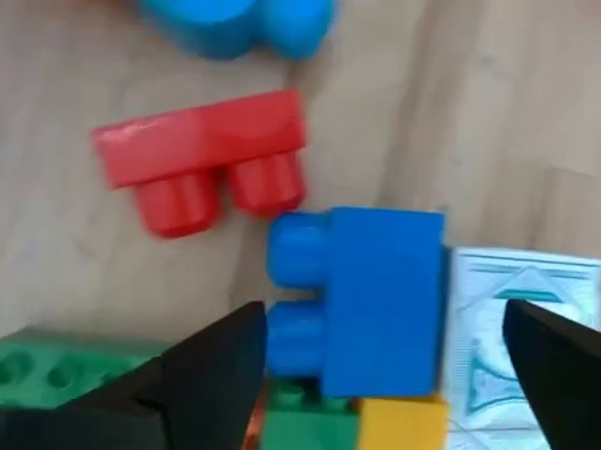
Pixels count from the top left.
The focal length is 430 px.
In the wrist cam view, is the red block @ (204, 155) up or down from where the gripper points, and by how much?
up: 3.4 centimetres
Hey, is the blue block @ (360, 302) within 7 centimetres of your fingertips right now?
yes
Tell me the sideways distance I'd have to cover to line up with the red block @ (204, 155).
left: 5.7 centimetres
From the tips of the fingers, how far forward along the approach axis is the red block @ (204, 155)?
4.7 centimetres
